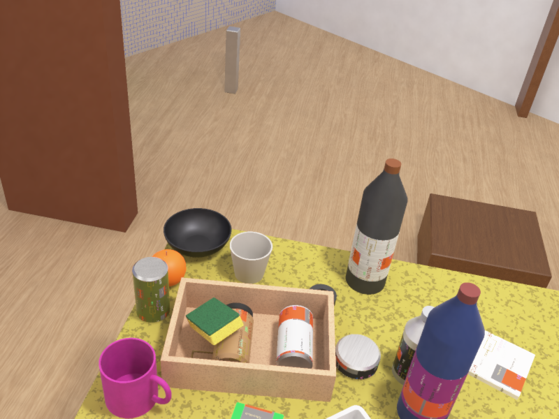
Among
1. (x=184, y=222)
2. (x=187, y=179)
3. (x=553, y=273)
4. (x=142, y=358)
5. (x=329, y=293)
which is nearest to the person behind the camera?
(x=142, y=358)

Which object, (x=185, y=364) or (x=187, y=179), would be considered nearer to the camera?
(x=185, y=364)

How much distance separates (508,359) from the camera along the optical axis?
1147 mm

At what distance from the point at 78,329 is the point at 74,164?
0.679 metres

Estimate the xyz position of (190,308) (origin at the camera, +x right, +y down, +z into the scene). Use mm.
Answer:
(-180, 200, 1195)

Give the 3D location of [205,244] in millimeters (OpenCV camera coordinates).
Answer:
(-170, 79, 1349)

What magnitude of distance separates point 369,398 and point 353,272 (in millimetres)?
280

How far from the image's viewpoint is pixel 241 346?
105.1 centimetres

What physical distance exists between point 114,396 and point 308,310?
38.5cm

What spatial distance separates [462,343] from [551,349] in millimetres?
430

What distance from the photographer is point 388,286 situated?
1295mm

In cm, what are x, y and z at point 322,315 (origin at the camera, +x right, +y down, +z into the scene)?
(8.7, 21.4, 119.2)

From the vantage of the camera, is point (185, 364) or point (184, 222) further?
point (184, 222)

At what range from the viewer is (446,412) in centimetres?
98.7

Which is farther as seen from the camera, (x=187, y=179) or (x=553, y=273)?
(x=187, y=179)

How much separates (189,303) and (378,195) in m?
0.432

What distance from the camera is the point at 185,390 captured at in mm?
1047

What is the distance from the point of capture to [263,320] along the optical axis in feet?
3.892

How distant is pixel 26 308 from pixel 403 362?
1647 mm

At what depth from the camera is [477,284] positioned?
1323 mm

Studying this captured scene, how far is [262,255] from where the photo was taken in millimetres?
1287

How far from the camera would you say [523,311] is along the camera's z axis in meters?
1.268

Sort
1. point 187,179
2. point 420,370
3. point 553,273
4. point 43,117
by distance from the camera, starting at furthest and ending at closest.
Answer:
point 187,179
point 553,273
point 43,117
point 420,370
